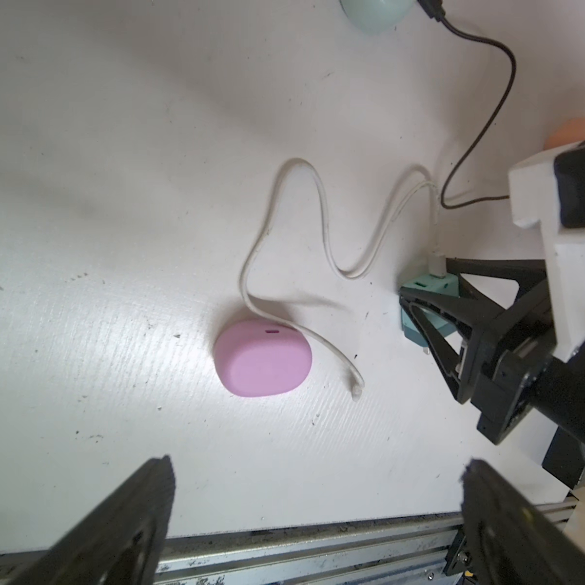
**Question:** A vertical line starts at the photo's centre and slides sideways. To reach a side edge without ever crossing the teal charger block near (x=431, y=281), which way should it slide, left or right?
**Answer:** Left.

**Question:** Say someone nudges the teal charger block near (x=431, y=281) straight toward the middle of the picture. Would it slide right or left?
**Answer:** Left.

